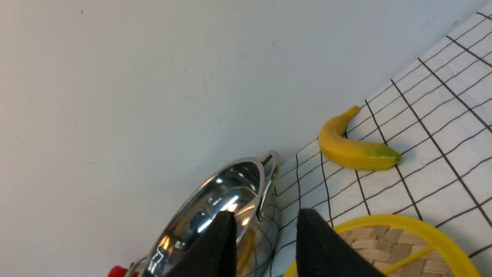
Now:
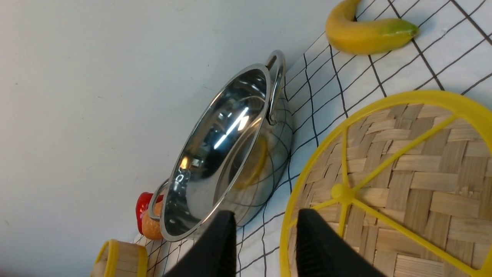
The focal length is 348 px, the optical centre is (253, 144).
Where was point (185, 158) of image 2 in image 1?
[166, 238]
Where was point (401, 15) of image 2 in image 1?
[386, 140]
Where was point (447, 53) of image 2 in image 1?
[425, 184]
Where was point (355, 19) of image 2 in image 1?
[345, 134]
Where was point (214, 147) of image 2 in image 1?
[198, 231]
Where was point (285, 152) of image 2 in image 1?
[269, 249]
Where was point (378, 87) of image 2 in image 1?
[362, 203]
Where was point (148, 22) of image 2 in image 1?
[159, 106]
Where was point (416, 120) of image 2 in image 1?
[395, 244]
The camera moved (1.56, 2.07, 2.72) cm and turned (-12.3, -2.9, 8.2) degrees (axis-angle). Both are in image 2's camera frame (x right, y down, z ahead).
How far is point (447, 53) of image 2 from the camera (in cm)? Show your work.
In image 1: (425, 184)
Lens distortion: small
Without the rotation = (425, 184) rotated by (12.3, 2.9, -8.2) degrees = (447, 82)
Disparity in y = 82 - 53 = 29 px
Pixels from centre = 82 - 144 = -62 px
Depth = (focal length * move down - pixels from centre * move ahead) / disparity = (348 * 2.07 - (-62) * 2.72) / 29 = (720.36 - (-168.64)) / 29 = 889 / 29 = 30.7 cm
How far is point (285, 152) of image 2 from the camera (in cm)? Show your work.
In image 1: (269, 249)
Lens distortion: small
Without the rotation = (269, 249) rotated by (12.3, 2.9, -8.2) degrees = (295, 167)
Disparity in y = 167 - 152 = 15 px
Pixels from centre = 167 - 144 = 23 px
Depth = (focal length * move down - pixels from centre * move ahead) / disparity = (348 * 2.07 - 23 * 2.72) / 15 = (720.36 - 62.56) / 15 = 657.8 / 15 = 43.9 cm
